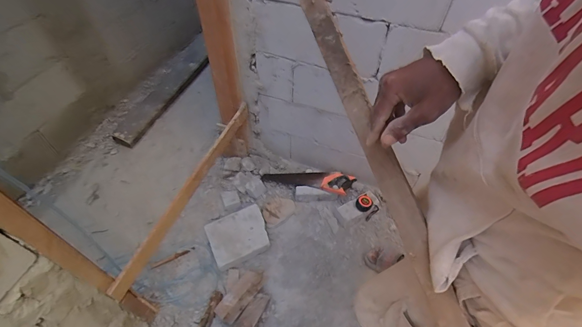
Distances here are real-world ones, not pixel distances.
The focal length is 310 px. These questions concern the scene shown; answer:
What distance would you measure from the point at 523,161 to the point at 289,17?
1.020m

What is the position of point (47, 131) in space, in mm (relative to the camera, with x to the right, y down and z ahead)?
(-1143, -152, 1450)

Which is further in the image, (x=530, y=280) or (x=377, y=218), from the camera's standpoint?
(x=377, y=218)

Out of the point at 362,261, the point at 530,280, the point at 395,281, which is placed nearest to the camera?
the point at 530,280

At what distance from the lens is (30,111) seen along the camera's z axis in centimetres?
134.6

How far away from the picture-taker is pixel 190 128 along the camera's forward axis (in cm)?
185.2

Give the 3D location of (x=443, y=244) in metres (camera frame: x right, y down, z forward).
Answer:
(0.199, 0.105, 0.402)

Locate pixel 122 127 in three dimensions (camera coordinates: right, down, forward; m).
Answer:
(-0.915, -0.197, 1.682)

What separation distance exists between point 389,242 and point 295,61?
0.874 m

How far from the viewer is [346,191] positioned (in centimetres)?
145.8

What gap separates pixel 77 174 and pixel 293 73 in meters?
1.167

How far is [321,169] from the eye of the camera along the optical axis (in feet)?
5.184

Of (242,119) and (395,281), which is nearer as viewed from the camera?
(395,281)

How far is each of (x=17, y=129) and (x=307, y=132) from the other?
1260 millimetres

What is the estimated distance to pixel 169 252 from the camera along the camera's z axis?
130.0cm

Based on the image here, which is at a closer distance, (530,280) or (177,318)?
(530,280)

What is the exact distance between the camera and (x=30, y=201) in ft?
4.454

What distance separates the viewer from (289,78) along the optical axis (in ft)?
4.104

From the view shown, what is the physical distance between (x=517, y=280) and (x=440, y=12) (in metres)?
0.794

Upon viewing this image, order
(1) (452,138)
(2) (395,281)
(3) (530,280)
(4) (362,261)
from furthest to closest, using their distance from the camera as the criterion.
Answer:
(4) (362,261)
(2) (395,281)
(1) (452,138)
(3) (530,280)

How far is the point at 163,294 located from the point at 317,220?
0.712 metres

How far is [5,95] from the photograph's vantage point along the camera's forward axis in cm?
122.2

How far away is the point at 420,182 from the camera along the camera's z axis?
133.3 centimetres
